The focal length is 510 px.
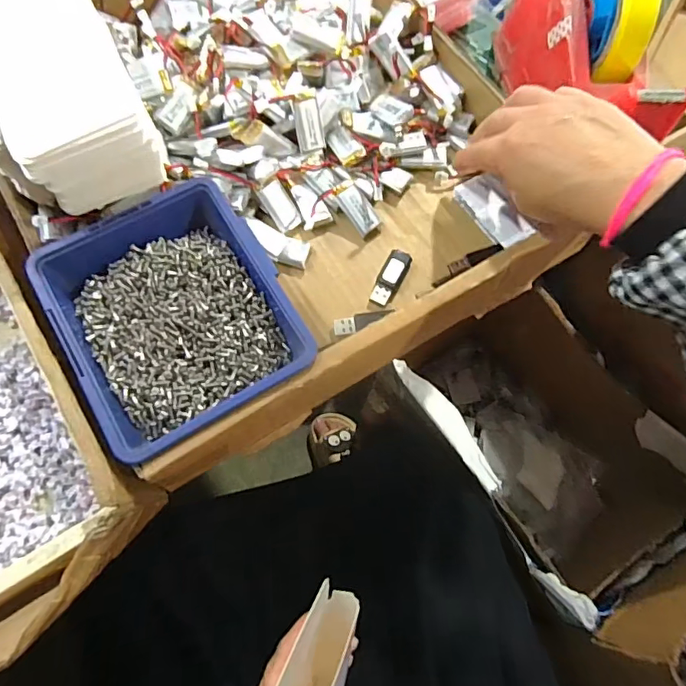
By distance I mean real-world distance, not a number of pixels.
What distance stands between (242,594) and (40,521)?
0.235 m

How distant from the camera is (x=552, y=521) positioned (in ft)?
2.914

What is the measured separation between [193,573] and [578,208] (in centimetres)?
43.0

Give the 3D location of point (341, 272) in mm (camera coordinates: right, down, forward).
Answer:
(-1, -52, 373)

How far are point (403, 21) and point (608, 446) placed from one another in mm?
703

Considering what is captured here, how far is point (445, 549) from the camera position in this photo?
514 mm

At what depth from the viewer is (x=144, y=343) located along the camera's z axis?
30.1 centimetres

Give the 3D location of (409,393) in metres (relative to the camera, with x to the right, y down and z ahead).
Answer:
(0.096, 0.073, 0.750)

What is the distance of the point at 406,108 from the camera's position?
372mm

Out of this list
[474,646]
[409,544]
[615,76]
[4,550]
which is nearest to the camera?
[4,550]

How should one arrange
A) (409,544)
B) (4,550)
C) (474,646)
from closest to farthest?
1. (4,550)
2. (474,646)
3. (409,544)

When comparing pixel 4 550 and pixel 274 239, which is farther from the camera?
pixel 274 239

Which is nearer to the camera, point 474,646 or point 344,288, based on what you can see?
point 344,288

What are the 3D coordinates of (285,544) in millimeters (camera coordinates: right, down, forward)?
(-56, 192, 495)

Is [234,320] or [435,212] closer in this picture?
[234,320]

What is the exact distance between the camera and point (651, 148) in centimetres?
27.6

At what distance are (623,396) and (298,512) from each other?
1.789ft

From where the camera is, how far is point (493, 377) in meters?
1.058

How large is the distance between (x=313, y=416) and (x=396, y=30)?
781 mm

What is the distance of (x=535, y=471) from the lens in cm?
90.6

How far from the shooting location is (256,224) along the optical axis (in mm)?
360

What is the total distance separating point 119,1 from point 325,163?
220 mm

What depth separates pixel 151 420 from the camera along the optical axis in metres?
0.288
